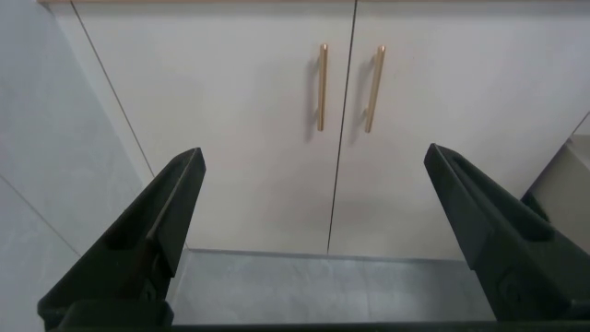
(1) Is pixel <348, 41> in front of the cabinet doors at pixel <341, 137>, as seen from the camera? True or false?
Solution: true
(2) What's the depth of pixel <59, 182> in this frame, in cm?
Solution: Looks like 45.0 cm.
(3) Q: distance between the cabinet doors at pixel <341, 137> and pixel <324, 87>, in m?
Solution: Roughly 0.126 m in a straight line.
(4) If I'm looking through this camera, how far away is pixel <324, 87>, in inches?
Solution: Pixel <324, 87> sits about 17.1 in away.
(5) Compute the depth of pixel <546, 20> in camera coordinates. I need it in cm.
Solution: It's about 38.3 cm away.
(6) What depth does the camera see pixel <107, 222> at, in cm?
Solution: Around 55.3 cm.
